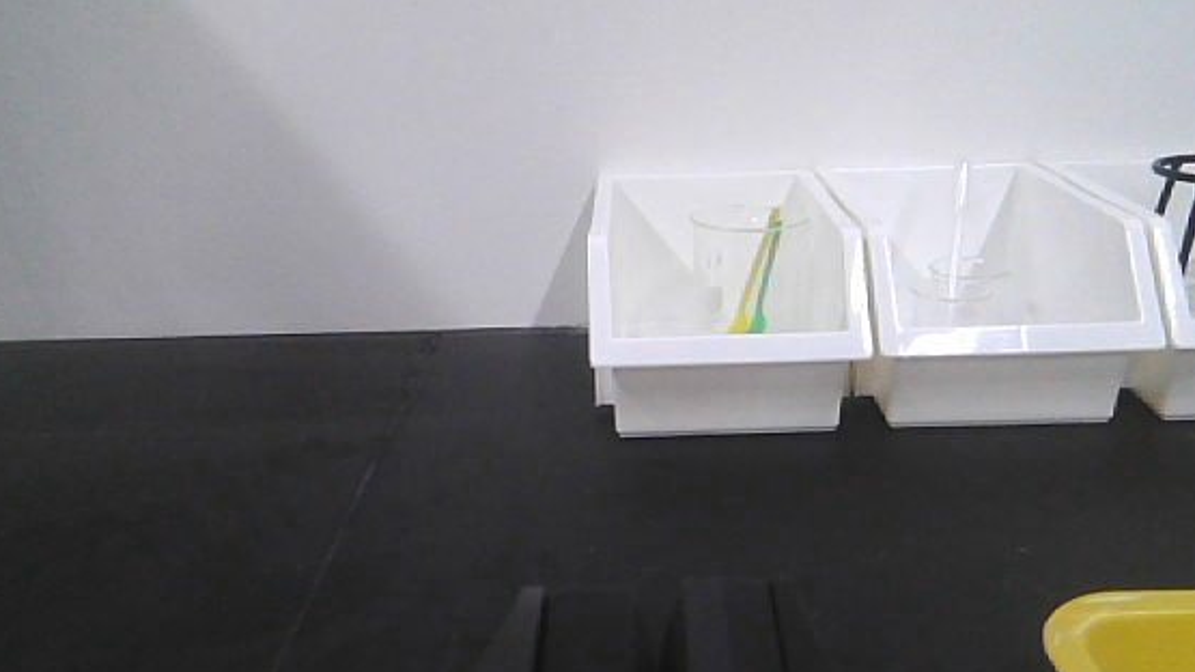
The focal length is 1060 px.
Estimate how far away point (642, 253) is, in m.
0.77
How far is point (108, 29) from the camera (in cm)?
72.2
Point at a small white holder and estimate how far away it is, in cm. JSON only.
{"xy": [672, 375], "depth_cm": 59.4}
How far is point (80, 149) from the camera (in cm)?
75.2
